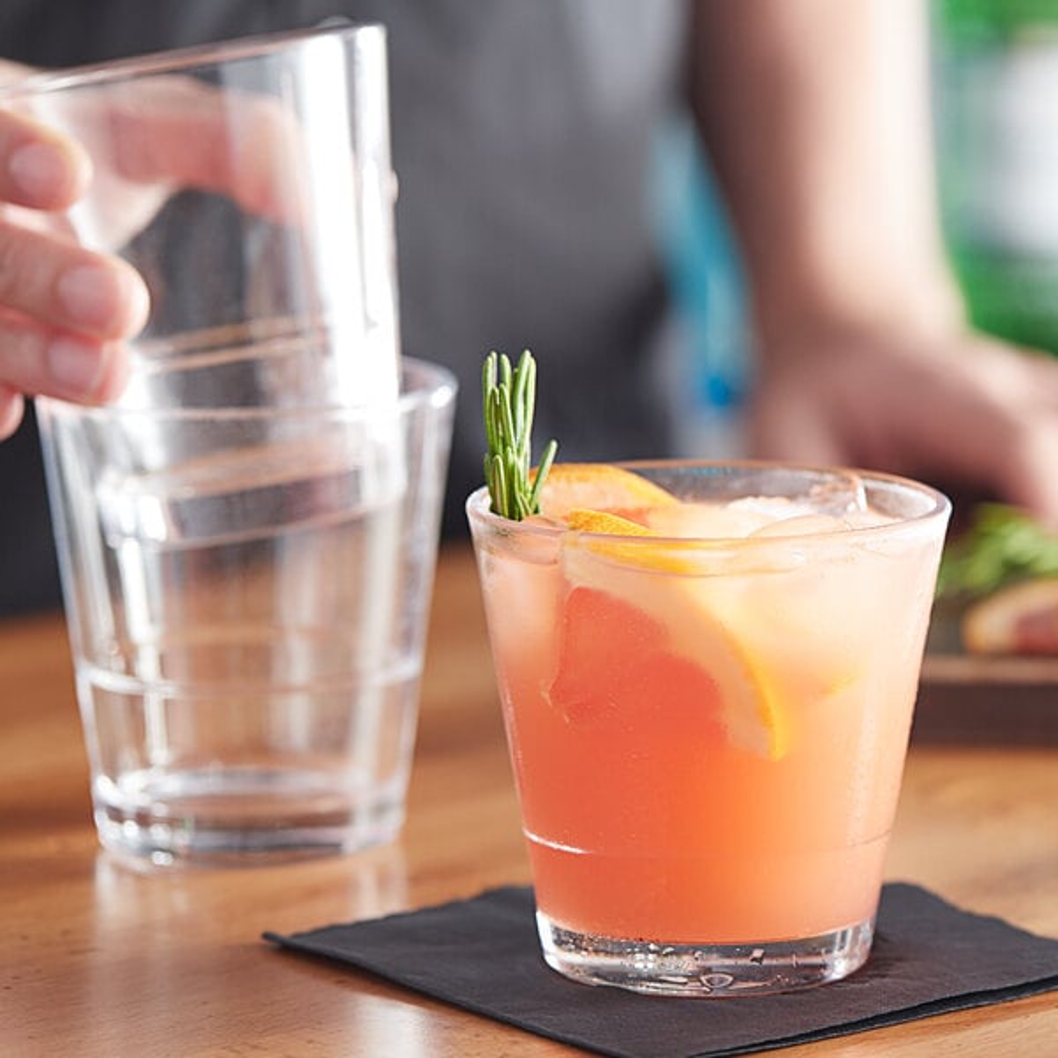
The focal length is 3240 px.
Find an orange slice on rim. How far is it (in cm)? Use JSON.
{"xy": [676, 619], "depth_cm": 59.3}
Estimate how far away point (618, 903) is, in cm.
61.4
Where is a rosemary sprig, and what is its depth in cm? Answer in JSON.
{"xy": [512, 436], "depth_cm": 61.7}
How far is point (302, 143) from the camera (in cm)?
69.7
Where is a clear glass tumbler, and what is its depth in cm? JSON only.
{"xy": [711, 716], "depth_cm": 59.9}
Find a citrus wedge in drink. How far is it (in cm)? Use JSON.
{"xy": [651, 623], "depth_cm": 59.5}
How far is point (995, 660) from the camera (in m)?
0.82
